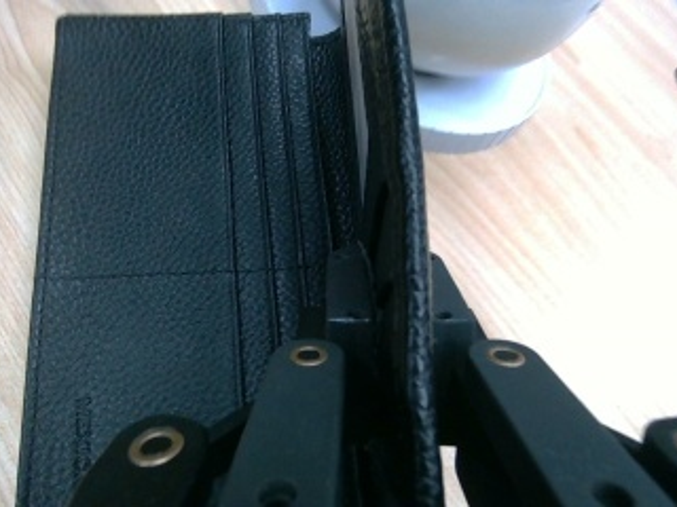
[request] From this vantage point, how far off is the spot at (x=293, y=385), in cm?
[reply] 6.5 cm
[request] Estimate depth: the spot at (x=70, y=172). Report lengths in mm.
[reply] 137 mm
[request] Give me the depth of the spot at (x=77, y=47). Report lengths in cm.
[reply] 15.9 cm
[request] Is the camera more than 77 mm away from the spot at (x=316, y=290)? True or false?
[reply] True
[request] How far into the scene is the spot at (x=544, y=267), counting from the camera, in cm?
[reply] 21.4 cm
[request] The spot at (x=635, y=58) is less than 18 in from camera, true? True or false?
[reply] True
